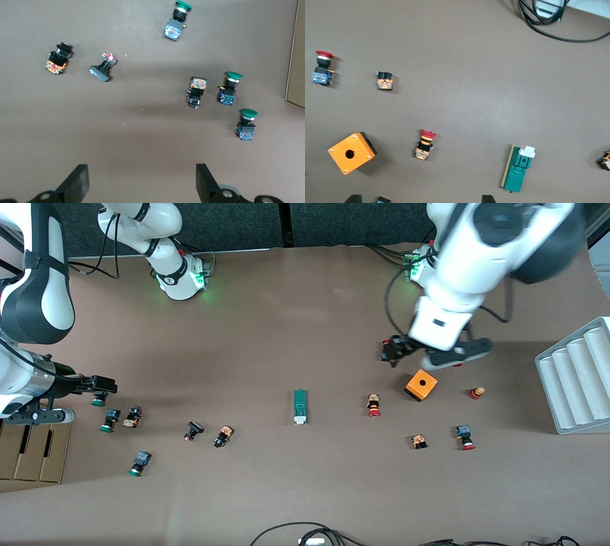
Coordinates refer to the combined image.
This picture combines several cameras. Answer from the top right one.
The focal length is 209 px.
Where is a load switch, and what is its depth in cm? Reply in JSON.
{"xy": [519, 169], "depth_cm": 54.9}
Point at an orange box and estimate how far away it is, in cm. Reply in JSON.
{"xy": [351, 153], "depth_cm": 50.3}
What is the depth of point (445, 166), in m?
0.569
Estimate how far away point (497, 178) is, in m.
0.580
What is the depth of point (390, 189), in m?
0.566
